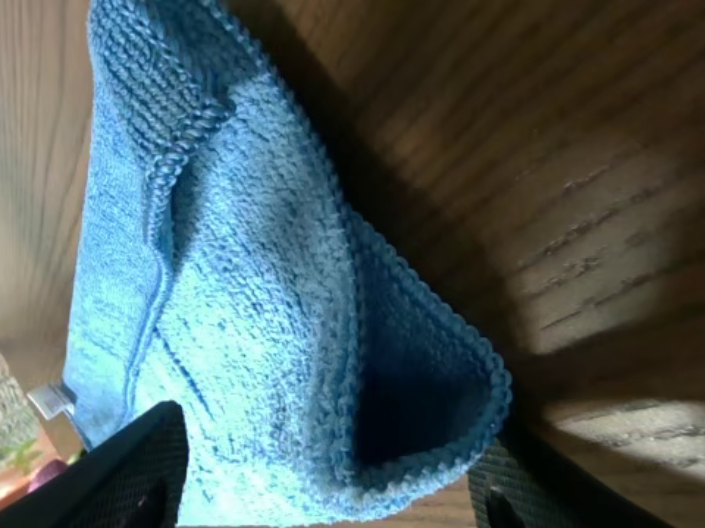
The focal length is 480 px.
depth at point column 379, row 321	9 centimetres
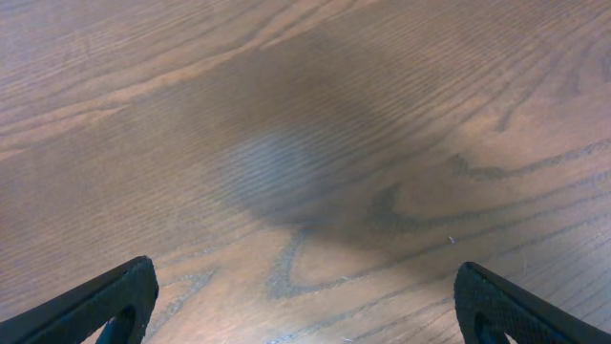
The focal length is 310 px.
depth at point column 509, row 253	22 centimetres
